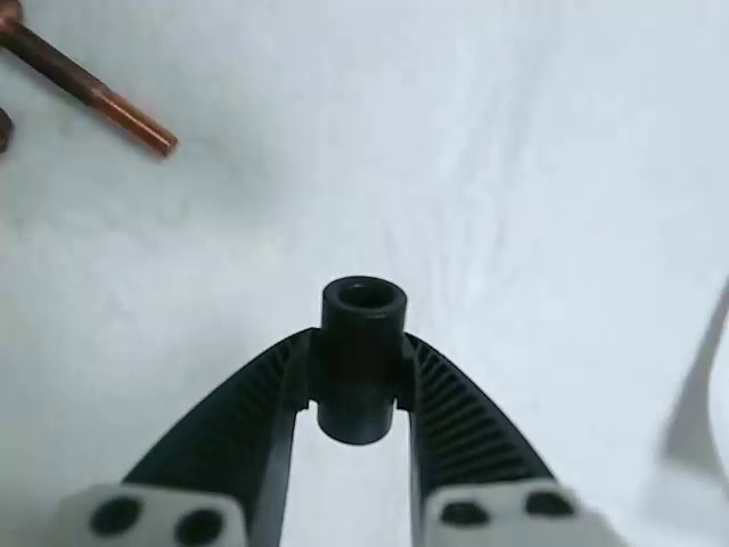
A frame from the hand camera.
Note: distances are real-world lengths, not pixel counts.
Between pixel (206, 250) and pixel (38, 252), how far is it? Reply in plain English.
roughly 62 millimetres

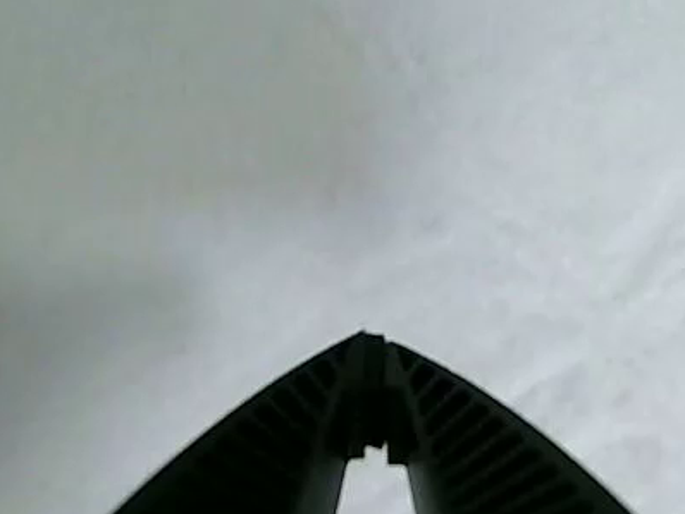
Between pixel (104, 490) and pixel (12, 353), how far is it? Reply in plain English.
roughly 32 millimetres

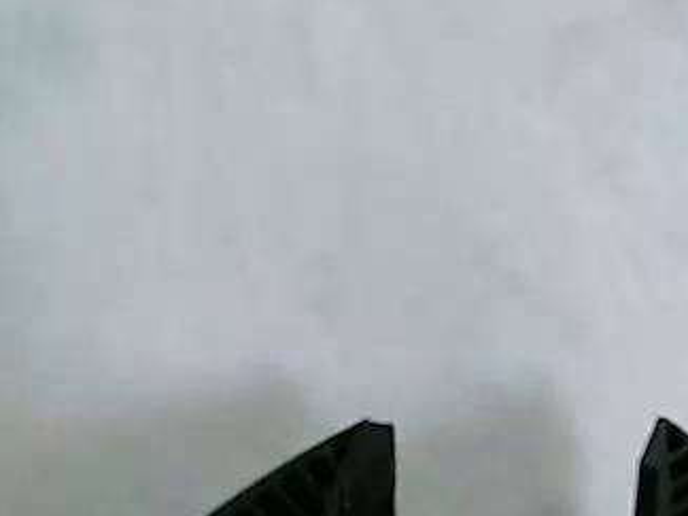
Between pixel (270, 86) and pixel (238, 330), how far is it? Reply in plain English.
roughly 38 millimetres

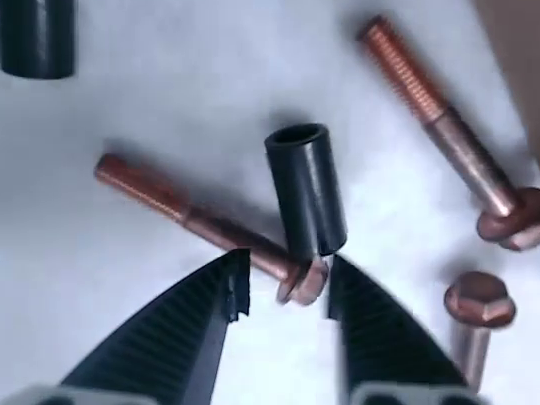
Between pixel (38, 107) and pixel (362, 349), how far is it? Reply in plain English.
roughly 110 millimetres

